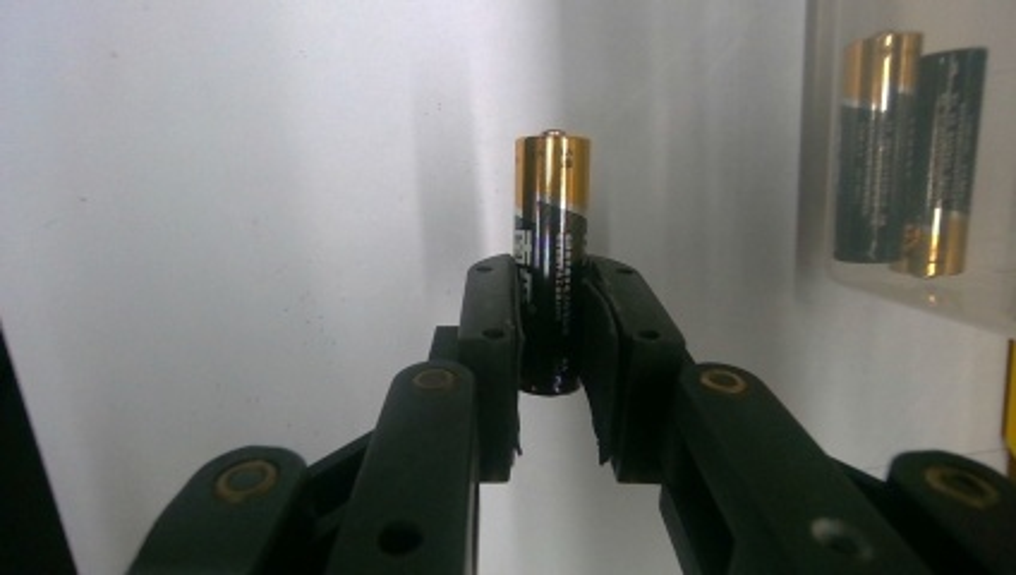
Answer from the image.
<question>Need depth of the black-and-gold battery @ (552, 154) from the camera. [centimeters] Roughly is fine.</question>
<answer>8 cm</answer>
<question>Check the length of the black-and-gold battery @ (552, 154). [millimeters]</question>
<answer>45 mm</answer>
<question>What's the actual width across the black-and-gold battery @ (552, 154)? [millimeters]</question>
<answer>11 mm</answer>
